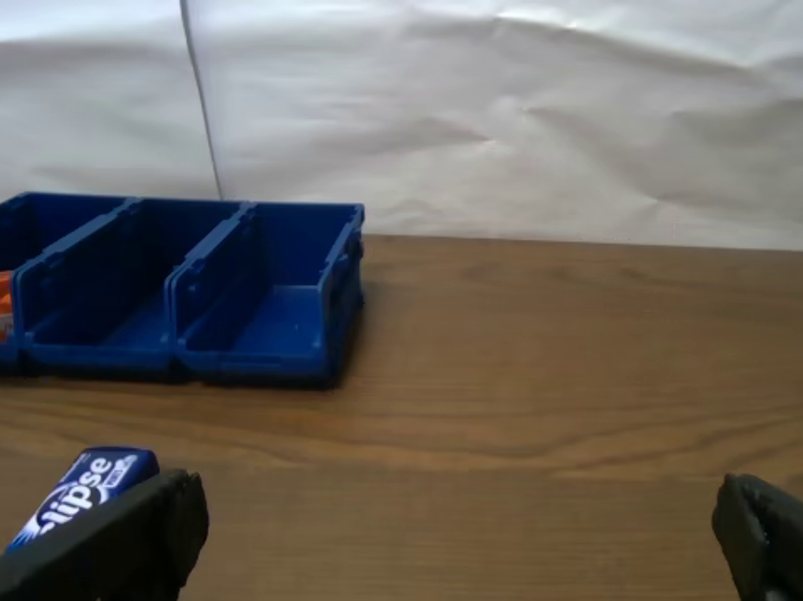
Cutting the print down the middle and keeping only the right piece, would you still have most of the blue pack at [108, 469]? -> no
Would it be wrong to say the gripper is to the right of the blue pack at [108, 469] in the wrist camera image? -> no
